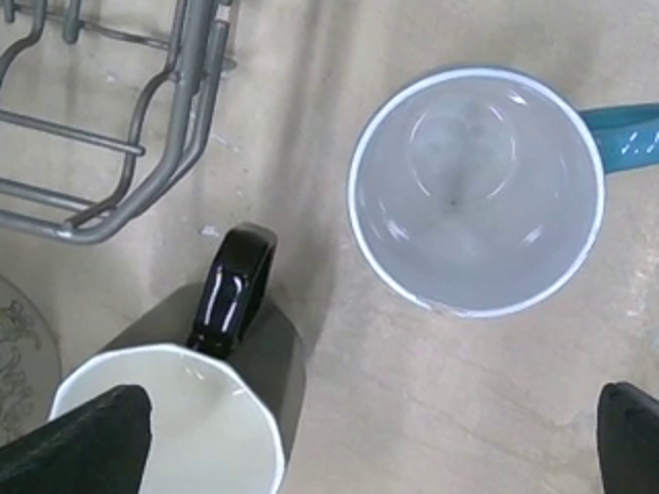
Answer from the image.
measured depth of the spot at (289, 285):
14.9 inches
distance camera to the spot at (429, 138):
13.7 inches
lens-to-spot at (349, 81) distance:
13.8 inches
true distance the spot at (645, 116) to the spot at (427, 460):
8.2 inches
